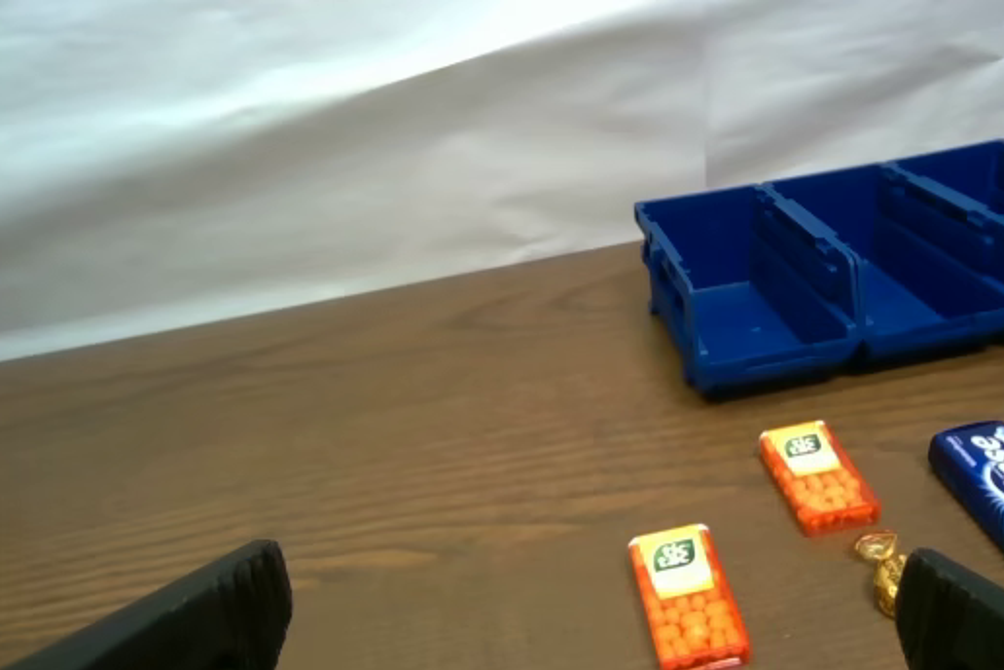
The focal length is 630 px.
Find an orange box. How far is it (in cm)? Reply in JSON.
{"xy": [699, 635], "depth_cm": 25.1}
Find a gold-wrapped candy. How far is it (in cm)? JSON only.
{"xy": [876, 544], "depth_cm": 28.0}
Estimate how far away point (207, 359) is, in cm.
53.3
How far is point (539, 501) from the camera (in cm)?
34.2
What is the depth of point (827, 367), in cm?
38.2
